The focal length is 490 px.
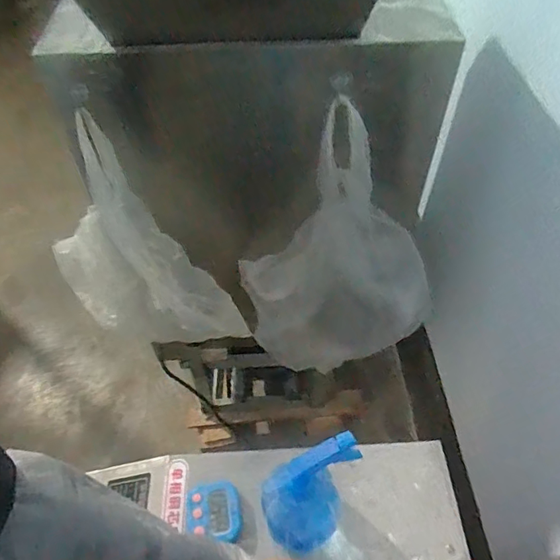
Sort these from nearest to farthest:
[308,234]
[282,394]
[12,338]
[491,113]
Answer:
[308,234]
[491,113]
[282,394]
[12,338]

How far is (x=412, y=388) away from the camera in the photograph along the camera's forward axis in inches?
56.64

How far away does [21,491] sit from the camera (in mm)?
303

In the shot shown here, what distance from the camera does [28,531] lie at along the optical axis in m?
0.294

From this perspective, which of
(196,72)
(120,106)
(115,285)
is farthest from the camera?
(115,285)

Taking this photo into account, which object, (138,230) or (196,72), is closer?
(196,72)

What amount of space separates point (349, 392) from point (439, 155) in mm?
709

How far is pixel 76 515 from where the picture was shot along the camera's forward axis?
32.0 cm

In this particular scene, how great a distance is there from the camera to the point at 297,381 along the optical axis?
1.440 meters

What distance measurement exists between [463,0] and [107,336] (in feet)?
5.045

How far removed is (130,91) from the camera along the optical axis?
2.448 ft

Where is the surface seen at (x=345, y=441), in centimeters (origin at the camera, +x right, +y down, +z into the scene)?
(6.0, 14.9, 44.7)

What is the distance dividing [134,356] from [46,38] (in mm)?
1275

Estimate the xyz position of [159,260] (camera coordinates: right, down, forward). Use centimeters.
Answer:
(-21.1, -3.4, 85.5)

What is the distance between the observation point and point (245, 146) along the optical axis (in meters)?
0.866

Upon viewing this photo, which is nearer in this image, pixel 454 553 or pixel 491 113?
pixel 454 553

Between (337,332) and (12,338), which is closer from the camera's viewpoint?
(337,332)

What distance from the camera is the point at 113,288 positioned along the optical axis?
3.226 feet

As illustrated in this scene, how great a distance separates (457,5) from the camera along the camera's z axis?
2.783 feet

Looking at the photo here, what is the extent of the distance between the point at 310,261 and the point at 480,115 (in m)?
0.576

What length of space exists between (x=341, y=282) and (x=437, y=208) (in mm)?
606

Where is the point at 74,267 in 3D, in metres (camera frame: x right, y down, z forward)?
(-0.430, -0.027, 1.019)

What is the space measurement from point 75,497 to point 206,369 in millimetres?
977
